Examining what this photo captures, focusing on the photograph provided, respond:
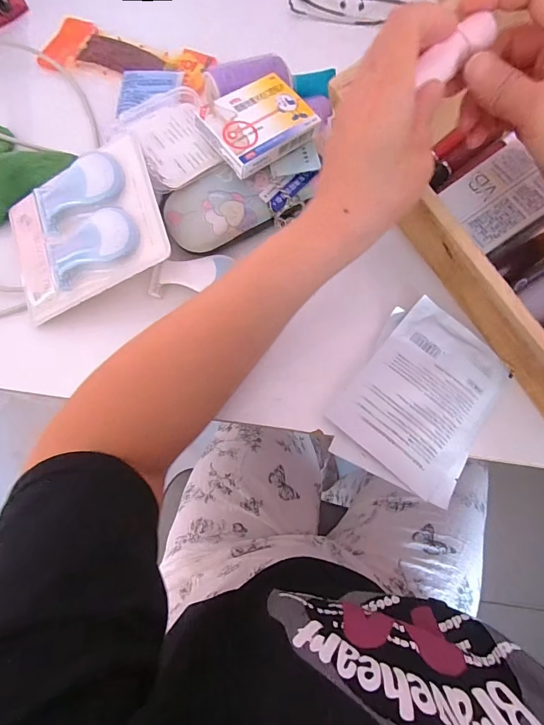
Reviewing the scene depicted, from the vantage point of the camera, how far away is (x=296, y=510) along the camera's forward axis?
1.666 ft

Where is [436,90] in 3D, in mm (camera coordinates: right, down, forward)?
(101, -166, 231)

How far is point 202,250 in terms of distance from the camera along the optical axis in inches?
12.17

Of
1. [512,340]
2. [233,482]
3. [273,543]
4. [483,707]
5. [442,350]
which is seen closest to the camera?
[483,707]

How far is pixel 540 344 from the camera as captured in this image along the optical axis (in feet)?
0.794

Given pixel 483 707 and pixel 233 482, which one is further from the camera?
pixel 233 482

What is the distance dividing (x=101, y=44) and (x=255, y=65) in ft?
0.632

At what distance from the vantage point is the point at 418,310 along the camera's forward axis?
0.305m

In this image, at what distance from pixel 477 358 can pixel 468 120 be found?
0.561 ft

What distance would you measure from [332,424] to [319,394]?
2.4 centimetres

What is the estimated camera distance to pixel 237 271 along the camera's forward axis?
244mm

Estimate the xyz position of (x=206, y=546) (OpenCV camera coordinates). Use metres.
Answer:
(-0.078, 0.218, 0.450)

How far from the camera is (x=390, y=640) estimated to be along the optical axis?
9.10 inches

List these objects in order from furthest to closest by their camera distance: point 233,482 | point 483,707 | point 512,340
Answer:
point 233,482 > point 512,340 > point 483,707

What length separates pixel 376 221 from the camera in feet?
0.736

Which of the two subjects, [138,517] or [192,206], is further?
[192,206]

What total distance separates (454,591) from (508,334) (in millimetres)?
360

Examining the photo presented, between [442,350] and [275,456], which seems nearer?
[442,350]

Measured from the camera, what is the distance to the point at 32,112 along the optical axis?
475mm

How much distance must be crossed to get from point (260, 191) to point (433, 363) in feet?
0.632

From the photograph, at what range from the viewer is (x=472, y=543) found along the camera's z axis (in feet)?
1.637

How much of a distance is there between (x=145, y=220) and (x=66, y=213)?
0.204 feet

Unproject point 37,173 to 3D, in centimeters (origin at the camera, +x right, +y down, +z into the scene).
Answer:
(-20.5, -16.5, 33.1)
